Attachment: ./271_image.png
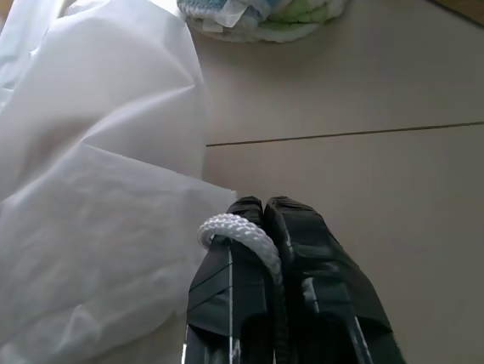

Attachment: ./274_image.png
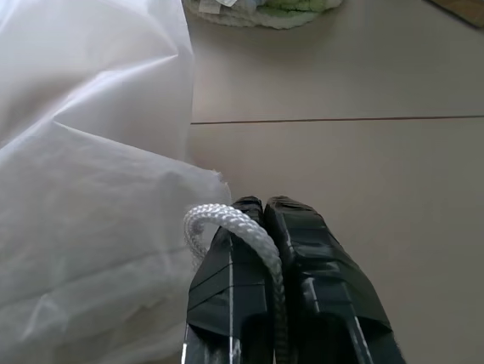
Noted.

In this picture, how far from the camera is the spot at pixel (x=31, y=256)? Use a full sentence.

The camera sees the spot at pixel (x=31, y=256) at a depth of 96 millimetres.

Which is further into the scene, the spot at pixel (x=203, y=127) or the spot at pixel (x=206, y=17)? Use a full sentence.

Between the spot at pixel (x=203, y=127) and the spot at pixel (x=206, y=17), the object deeper in the scene is the spot at pixel (x=206, y=17).

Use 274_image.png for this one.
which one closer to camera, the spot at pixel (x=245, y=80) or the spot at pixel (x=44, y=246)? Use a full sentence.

For the spot at pixel (x=245, y=80) versus the spot at pixel (x=44, y=246), closer to the camera is the spot at pixel (x=44, y=246).

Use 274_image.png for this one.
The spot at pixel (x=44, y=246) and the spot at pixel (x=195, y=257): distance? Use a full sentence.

Going straight from the spot at pixel (x=44, y=246) to the spot at pixel (x=195, y=257) covers 47 millimetres.

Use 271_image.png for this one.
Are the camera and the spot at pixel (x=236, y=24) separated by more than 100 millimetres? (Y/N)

Y

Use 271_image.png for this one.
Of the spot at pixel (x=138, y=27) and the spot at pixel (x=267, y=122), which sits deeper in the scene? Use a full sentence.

For the spot at pixel (x=138, y=27) versus the spot at pixel (x=267, y=122), the deeper object is the spot at pixel (x=267, y=122).

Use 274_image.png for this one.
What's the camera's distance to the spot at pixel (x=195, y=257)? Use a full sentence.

The range from the camera to the spot at pixel (x=195, y=257) is 91 millimetres.

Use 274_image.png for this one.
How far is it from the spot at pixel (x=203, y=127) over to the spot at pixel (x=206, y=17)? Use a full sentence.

The estimated distance from the spot at pixel (x=206, y=17) to the spot at pixel (x=203, y=127) is 130 millimetres.

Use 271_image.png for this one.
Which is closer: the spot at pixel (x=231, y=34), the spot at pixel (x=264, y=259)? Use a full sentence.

Between the spot at pixel (x=231, y=34) and the spot at pixel (x=264, y=259), the one that comes first in depth is the spot at pixel (x=264, y=259).

